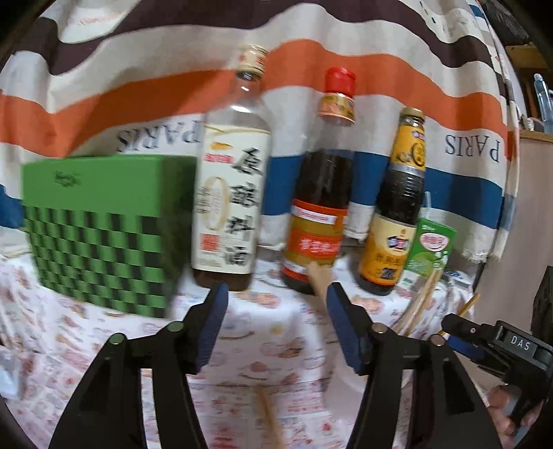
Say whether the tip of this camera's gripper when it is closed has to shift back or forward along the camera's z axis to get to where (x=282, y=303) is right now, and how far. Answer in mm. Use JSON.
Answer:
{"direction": "forward", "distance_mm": 78}

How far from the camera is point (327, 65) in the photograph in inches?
7.47

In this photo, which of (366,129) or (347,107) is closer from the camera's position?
(347,107)

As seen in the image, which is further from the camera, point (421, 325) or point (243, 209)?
point (421, 325)

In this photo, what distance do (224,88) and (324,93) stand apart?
12.6cm

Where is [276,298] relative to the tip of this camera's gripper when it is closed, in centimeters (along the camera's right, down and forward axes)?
(0.1, 3.6, 8.5)

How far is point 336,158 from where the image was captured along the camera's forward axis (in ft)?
0.648

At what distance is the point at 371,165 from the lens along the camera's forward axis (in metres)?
0.228

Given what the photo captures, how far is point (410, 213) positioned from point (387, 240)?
4.2 cm

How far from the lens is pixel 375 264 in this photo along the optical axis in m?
0.240

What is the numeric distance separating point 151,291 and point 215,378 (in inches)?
6.38

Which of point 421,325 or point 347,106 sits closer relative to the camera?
point 347,106

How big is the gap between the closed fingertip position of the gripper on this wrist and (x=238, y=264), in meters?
0.083

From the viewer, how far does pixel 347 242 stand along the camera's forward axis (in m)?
0.318

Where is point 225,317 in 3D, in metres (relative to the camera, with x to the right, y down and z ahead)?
(-0.047, 0.083, 0.188)

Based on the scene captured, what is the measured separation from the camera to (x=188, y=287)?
0.662ft

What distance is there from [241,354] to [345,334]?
172mm

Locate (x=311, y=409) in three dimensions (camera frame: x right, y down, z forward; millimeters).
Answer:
(48, 236, 204)

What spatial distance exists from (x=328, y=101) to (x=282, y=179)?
9.8 centimetres

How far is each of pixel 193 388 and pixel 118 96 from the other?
0.370 meters

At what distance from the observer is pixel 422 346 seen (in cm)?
6.5

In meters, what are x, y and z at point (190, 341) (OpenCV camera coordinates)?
(-0.033, 0.043, 0.070)

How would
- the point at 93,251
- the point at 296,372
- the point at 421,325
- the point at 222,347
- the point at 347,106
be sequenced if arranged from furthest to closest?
the point at 421,325, the point at 296,372, the point at 222,347, the point at 347,106, the point at 93,251

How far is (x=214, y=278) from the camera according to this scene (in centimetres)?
20.9

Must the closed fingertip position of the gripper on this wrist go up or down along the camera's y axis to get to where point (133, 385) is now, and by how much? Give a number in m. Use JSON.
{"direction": "down", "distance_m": 0.021}

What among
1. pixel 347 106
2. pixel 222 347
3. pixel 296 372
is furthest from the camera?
pixel 296 372

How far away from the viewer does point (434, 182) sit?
0.263 m
